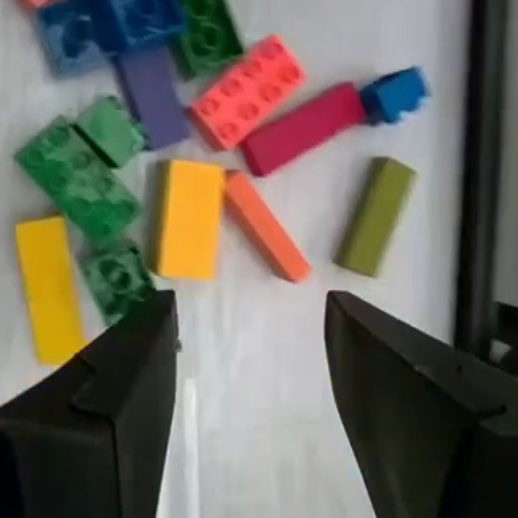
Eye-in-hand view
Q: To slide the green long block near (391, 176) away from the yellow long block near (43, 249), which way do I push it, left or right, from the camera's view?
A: Right.
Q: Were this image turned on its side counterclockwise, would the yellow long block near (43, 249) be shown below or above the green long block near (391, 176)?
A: Below.
